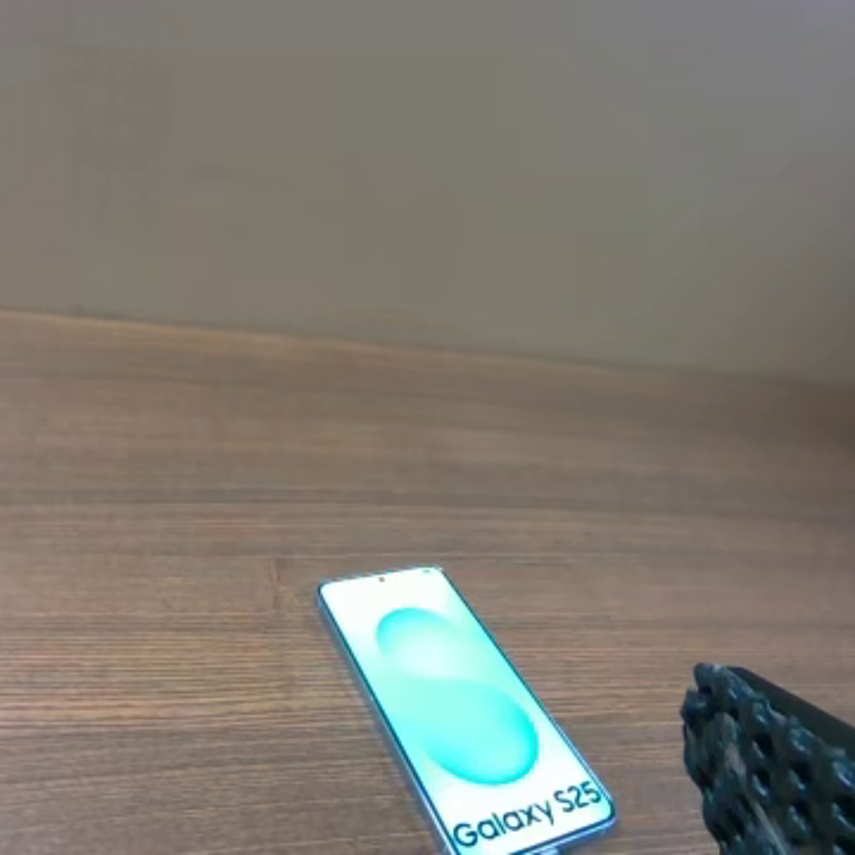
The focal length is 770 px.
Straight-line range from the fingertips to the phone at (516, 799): 22.1cm.
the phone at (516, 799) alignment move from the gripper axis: Right: 6.3cm, then down: 17.3cm.
